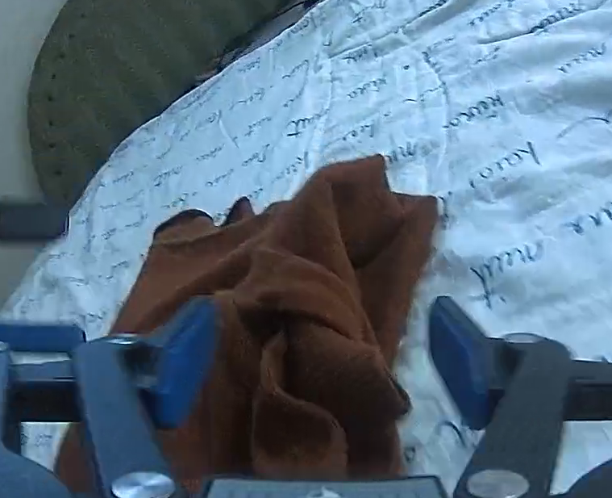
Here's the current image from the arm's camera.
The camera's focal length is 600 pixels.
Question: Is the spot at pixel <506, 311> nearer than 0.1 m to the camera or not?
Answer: no

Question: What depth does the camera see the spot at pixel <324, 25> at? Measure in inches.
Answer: About 24.0 in.

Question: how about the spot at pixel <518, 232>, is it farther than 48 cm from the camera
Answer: no

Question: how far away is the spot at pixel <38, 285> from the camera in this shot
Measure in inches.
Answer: It's 25.7 in away.

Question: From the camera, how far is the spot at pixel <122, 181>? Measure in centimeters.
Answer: 73.3 cm, roughly.

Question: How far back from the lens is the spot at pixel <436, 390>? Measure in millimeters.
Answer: It's roughly 214 mm from the lens.

